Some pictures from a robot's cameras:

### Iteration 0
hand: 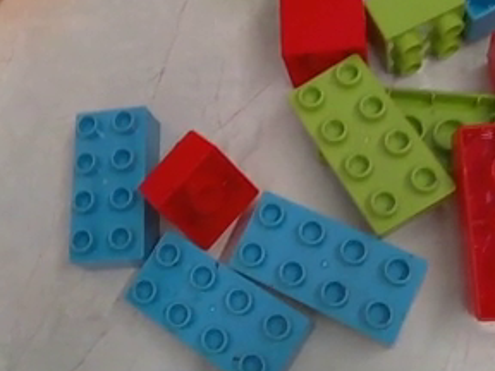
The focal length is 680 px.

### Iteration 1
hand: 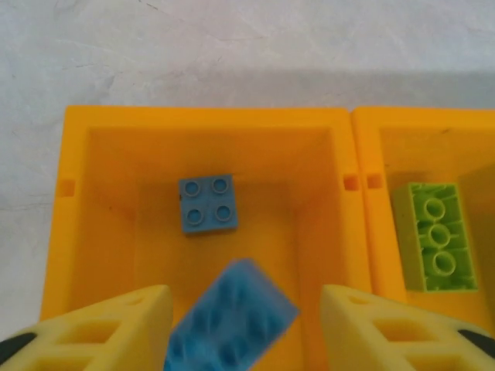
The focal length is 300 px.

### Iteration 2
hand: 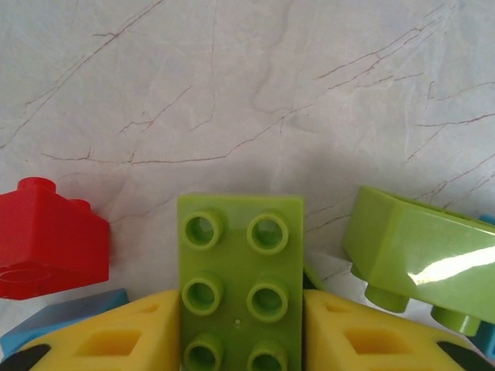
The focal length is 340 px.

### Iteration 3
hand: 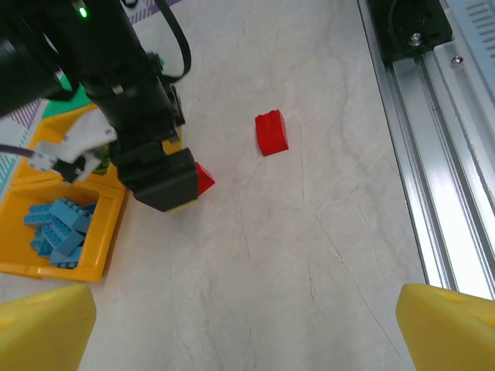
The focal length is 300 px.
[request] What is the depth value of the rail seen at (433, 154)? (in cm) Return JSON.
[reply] {"estimate_cm": 28.5}
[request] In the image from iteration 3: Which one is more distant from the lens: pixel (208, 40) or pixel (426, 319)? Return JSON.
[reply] {"estimate": "pixel (208, 40)"}
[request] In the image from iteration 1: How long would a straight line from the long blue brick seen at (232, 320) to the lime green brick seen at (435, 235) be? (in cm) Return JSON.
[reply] {"estimate_cm": 13.3}
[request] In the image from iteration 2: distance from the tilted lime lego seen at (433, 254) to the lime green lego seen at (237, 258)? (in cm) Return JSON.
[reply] {"estimate_cm": 4.3}
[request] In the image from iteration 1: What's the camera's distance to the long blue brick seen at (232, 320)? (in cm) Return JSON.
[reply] {"estimate_cm": 12.8}
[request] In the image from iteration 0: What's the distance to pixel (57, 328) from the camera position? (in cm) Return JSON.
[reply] {"estimate_cm": 27.6}
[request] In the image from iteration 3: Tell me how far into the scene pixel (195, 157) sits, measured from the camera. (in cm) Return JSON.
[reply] {"estimate_cm": 41.4}
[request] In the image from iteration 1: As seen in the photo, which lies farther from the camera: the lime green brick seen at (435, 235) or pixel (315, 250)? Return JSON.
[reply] {"estimate": "lime green brick seen at (435, 235)"}
